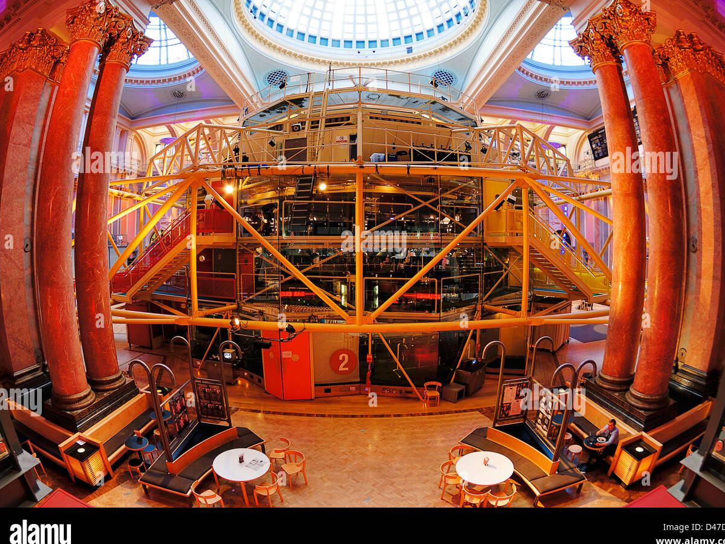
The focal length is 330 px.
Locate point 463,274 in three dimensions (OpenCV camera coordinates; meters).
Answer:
(3.72, 0.10, 11.88)

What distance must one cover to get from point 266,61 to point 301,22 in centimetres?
454

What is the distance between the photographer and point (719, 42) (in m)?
8.06

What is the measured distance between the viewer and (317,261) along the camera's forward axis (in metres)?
11.2

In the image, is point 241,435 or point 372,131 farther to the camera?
point 372,131

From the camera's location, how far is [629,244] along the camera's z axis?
23.4 ft

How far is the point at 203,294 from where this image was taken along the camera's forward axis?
13731 mm

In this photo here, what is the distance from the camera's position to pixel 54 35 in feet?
27.2

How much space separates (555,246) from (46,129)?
654 inches

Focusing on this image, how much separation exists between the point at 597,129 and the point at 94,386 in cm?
2385

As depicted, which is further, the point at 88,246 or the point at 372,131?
the point at 372,131

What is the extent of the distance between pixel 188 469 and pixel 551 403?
7.52m

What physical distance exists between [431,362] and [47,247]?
10736mm

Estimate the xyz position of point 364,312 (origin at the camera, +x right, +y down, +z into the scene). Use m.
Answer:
(0.12, 1.37, 11.18)

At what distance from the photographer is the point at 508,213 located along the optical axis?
12576 millimetres

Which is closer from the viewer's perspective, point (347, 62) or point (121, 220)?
point (347, 62)

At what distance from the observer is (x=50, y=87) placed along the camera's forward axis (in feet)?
28.7

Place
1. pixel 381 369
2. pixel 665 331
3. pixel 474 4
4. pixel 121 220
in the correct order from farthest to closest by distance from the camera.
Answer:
pixel 121 220
pixel 474 4
pixel 381 369
pixel 665 331

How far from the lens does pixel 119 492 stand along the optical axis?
6.60 meters

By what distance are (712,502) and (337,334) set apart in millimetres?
9766

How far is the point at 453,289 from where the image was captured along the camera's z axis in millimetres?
11591

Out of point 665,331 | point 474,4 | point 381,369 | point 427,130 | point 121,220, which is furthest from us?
point 121,220

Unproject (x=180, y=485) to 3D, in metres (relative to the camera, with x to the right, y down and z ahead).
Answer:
(-3.39, 3.99, 6.30)
